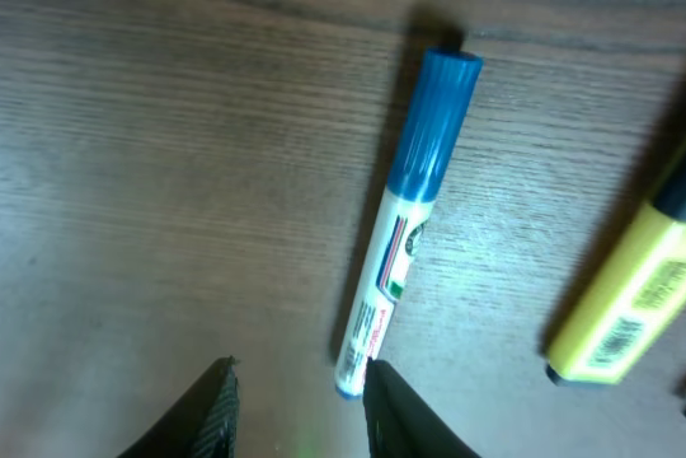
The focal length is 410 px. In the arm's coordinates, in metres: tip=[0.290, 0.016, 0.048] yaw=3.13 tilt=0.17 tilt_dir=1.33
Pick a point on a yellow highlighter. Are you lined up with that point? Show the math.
Yellow highlighter: pixel (654, 272)
Going straight down, the gripper lands at: (310, 232)
Offset right in the picture: about 0.107 m
Offset up in the picture: about 0.001 m
Picture right, in the arm's axes = (cos(yaw), sin(yaw)) = (cos(3.13), sin(3.13)) = (-1.000, 0.012)
Picture up, in the arm's axes = (-sin(yaw), cos(yaw)) = (-0.012, -1.000)
Move = offset right * picture right + offset up * picture up = 0.107 * (-1.000, 0.012) + 0.001 * (-0.012, -1.000) = (-0.107, 0.000) m
New position = tip + move = (0.290, 0.016) + (-0.107, 0.000) = (0.183, 0.016) m
Length of the move = sqrt((-0.107)^2 + 0.000^2) = 0.107 m
Lined up (within 0.02 m)? 0.107 >= 0.02, so no
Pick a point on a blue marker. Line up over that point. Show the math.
Blue marker: pixel (442, 93)
Going straight down, the gripper lands at: (310, 232)
Offset right in the picture: about 0.032 m
Offset up in the picture: about 0.052 m
Picture right, in the arm's axes = (cos(yaw), sin(yaw)) = (cos(3.13), sin(3.13)) = (-1.000, 0.012)
Picture up, in the arm's axes = (-sin(yaw), cos(yaw)) = (-0.012, -1.000)
Move = offset right * picture right + offset up * picture up = 0.032 * (-1.000, 0.012) + 0.052 * (-0.012, -1.000) = (-0.033, -0.052) m
New position = tip + move = (0.290, 0.016) + (-0.033, -0.052) = (0.257, -0.036) m
Length of the move = sqrt((-0.033)^2 + (-0.052)^2) = 0.062 m
Lined up before moving (within 0.02 m)? 0.062 >= 0.02, so no
